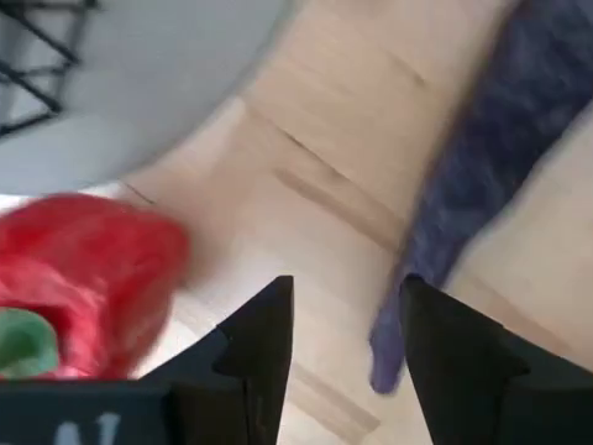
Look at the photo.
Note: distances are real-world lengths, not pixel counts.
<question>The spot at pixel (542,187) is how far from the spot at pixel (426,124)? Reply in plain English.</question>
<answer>The distance is about 4.8 cm.</answer>
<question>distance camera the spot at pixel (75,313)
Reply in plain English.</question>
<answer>Looks like 13.5 cm.</answer>
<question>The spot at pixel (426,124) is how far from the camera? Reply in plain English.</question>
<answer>Close to 14.7 cm.</answer>
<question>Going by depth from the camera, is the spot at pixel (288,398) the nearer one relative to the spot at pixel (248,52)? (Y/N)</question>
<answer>N</answer>
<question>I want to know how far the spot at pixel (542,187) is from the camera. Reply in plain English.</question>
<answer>Around 14.3 cm.</answer>
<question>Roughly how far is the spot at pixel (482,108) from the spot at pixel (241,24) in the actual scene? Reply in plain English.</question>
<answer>Estimated: 9.3 cm.</answer>
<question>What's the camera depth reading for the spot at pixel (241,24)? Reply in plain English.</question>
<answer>Close to 15.0 cm.</answer>
